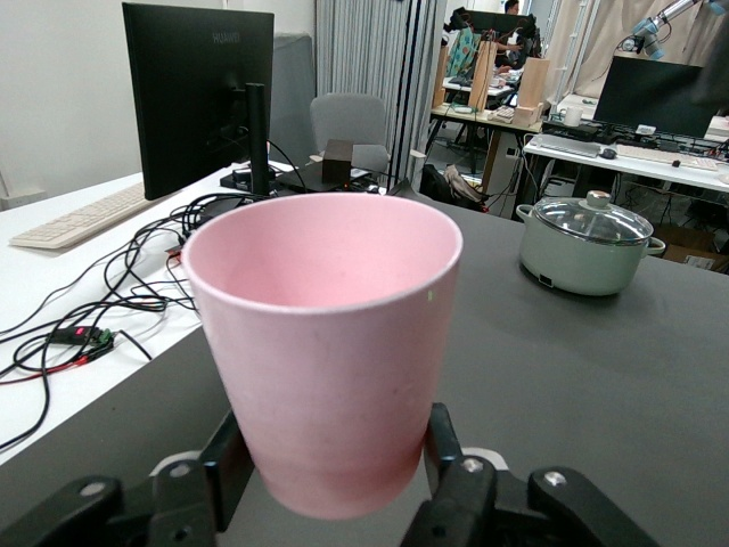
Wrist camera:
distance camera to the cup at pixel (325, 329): 9 cm
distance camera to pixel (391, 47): 222 cm
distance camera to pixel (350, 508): 13 cm
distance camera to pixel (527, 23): 239 cm
